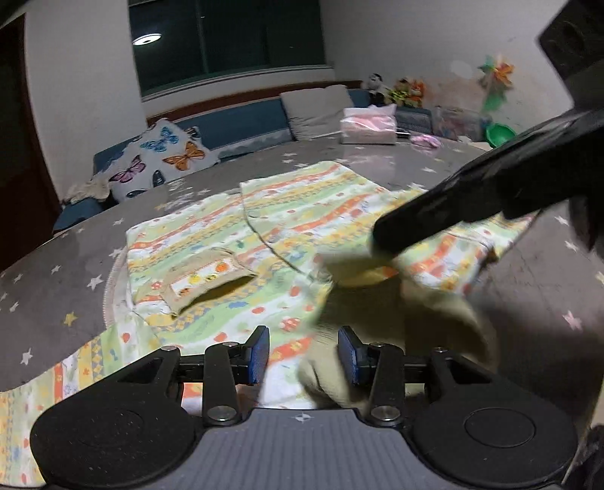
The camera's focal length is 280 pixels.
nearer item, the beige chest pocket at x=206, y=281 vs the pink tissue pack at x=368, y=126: beige chest pocket
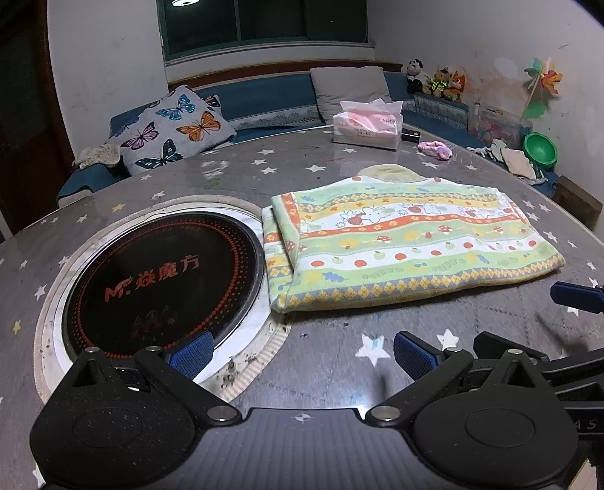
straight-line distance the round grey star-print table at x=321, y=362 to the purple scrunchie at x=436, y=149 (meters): 0.434
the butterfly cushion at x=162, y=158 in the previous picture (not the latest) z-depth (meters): 1.312
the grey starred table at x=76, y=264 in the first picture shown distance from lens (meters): 0.307
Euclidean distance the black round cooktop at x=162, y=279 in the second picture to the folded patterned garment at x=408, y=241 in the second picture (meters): 0.236
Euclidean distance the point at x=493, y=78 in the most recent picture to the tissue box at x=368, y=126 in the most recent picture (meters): 1.858
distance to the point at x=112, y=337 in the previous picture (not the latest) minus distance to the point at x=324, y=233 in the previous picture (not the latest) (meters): -0.102
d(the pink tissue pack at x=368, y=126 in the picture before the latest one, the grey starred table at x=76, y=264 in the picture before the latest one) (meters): 0.608
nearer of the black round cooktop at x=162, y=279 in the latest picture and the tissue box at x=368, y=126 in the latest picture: black round cooktop
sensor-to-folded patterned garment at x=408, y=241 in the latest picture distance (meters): 0.240
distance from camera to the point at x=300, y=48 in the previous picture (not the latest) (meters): 2.394
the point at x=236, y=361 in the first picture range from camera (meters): 0.104
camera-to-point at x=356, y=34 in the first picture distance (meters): 2.063
